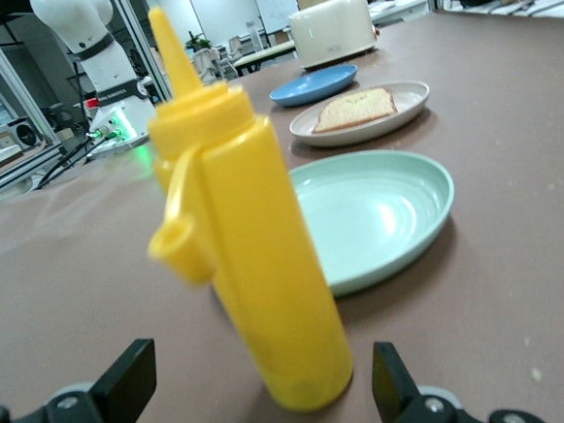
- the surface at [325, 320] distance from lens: 16.1 centimetres
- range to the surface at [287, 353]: 15.3 centimetres
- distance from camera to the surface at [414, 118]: 48.6 centimetres
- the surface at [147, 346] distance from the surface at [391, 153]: 27.7 centimetres
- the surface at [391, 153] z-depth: 34.8 centimetres
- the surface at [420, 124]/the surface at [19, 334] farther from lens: the surface at [420, 124]
